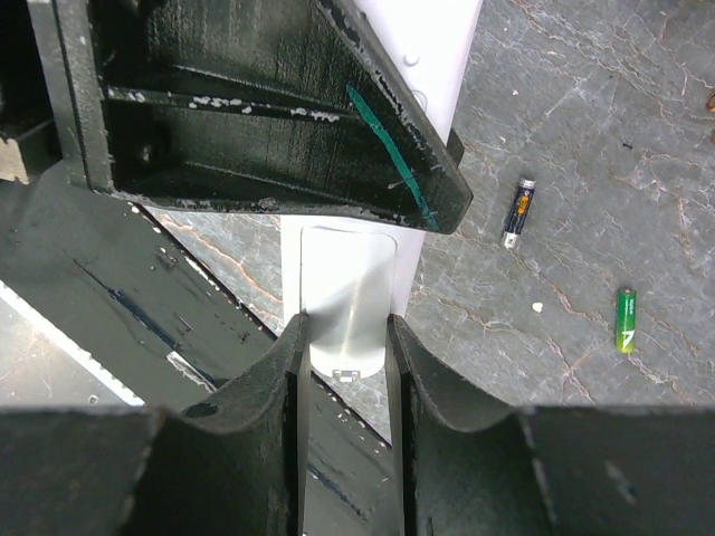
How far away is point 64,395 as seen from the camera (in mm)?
338

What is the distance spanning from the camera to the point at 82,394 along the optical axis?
33.7 centimetres

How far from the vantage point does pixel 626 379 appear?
0.303 m

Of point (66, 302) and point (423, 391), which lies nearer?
point (423, 391)

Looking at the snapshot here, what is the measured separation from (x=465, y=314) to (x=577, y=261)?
78 mm

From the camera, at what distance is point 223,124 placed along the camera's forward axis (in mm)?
94

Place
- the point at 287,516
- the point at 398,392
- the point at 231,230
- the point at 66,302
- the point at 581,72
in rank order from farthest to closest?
the point at 66,302
the point at 231,230
the point at 581,72
the point at 398,392
the point at 287,516

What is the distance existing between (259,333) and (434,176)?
23.8 centimetres

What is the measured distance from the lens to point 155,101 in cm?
8.0

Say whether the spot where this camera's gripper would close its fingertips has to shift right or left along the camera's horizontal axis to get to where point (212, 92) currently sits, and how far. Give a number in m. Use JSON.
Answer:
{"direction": "left", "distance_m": 0.025}

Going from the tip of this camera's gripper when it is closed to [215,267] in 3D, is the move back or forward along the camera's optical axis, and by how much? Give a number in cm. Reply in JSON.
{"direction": "forward", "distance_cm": 14.8}

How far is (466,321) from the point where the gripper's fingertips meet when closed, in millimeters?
168

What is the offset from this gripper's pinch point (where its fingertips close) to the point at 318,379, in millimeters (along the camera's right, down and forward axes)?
(-25, 63, 171)

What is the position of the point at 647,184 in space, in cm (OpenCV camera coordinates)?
(17.6, -5.0, 26.0)

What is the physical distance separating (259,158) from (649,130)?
25.0cm

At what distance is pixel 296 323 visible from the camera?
0.132 m

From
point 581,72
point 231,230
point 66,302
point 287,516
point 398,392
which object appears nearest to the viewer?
point 287,516

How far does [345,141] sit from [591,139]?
21.8 centimetres

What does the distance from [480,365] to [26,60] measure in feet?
0.960

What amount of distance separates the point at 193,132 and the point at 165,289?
0.234 m

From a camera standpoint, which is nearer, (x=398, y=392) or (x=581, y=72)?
(x=398, y=392)

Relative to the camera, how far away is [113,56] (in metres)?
0.076

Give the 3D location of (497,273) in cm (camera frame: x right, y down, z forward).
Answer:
(9.3, 0.3, 28.5)

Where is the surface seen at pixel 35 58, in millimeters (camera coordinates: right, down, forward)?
(-59, -38, 79)

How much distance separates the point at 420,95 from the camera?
9.5cm

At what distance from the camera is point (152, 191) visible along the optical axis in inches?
3.65

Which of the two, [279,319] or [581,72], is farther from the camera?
[279,319]
